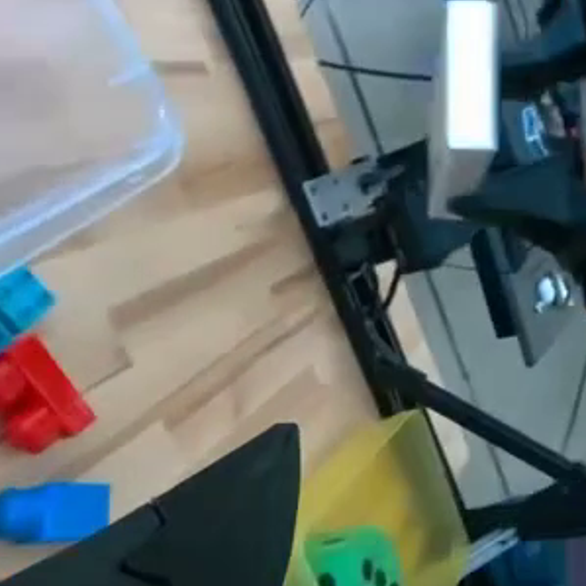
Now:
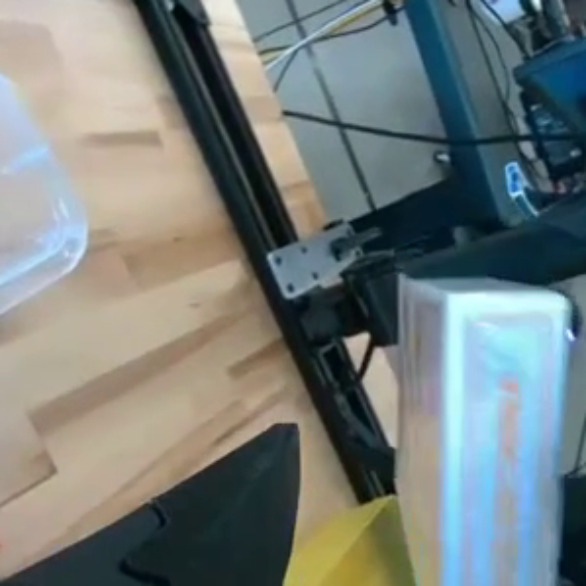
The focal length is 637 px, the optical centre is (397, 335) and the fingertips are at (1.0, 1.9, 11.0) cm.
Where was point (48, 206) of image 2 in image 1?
[148, 117]
